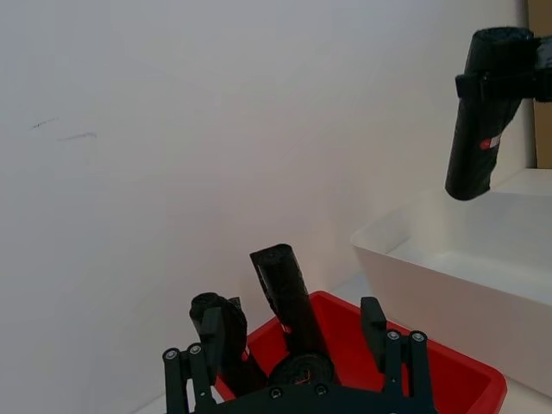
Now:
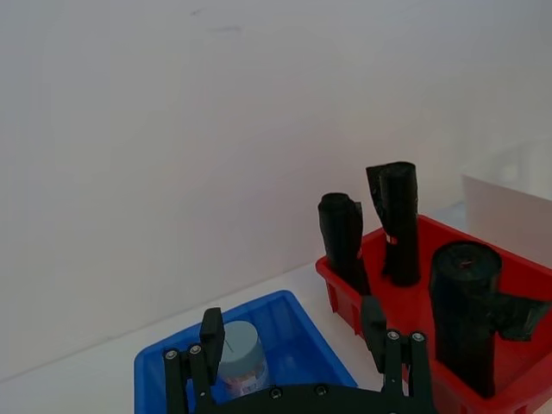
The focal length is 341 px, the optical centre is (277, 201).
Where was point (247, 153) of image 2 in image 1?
[123, 258]
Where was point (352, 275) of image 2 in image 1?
[243, 380]
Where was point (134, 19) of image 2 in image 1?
out of view
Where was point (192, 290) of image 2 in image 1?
out of view
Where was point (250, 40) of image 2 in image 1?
[107, 145]
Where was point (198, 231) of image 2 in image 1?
[77, 353]
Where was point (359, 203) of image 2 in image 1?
[236, 299]
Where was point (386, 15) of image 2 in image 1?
[252, 101]
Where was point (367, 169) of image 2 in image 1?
[251, 255]
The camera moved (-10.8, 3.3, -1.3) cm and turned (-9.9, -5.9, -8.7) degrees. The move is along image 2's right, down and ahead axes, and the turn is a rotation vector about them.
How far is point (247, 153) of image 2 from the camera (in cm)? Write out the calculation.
In image 1: (123, 258)
Lens distortion: small
With the camera's turn undone = (123, 258) rotated by (9.9, 5.9, 8.7) degrees = (162, 178)
Disparity in x = 162 − 247 = -85 px
Pixels from centre = 162 − 277 = -115 px
Depth = (focal length × move right − pixels from centre × move ahead) / disparity = (341 × (-10.8) − (-115) × (-1.3)) / (-85) = (-3682.8 − 149.5) / (-85) = -3832.3 / (-85) = 45.1 cm
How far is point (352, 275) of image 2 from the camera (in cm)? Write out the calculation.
In image 1: (243, 380)
Lens distortion: small
With the camera's turn undone = (243, 380) rotated by (9.9, 5.9, 8.7) degrees = (259, 306)
Disparity in x = 259 − 352 = -93 px
Pixels from centre = 259 − 277 = -18 px
Depth = (focal length × move right − pixels from centre × move ahead) / disparity = (341 × (-10.8) − (-18) × (-1.3)) / (-93) = (-3682.8 − 23.4) / (-93) = -3706.2 / (-93) = 39.9 cm
